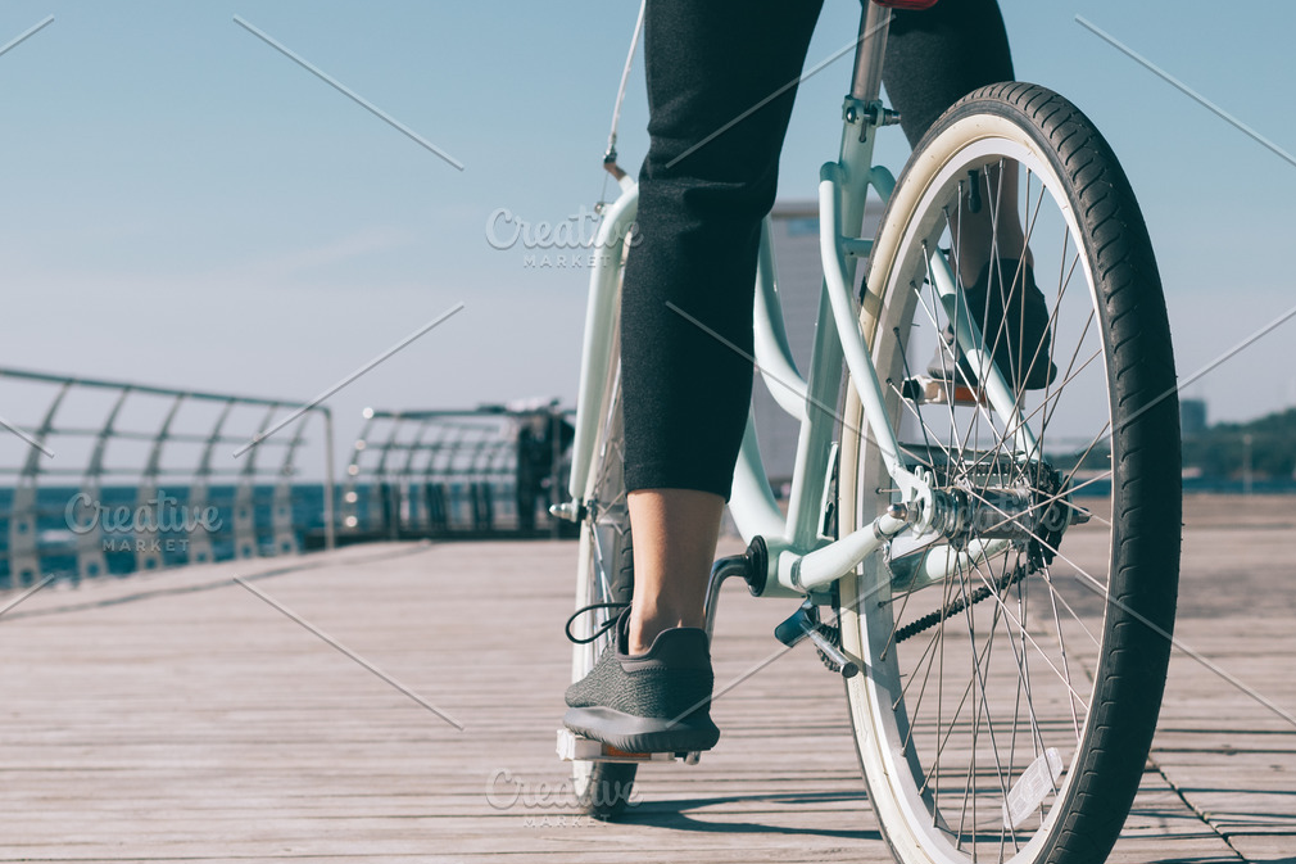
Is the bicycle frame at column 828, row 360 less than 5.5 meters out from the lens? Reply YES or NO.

YES

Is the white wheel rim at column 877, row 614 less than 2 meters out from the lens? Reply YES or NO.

NO

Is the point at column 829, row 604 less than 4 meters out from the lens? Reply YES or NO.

YES

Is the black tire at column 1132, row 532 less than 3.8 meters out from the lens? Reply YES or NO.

YES

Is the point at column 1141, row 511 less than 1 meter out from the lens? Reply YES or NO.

NO

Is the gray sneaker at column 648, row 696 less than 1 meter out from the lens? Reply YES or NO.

NO

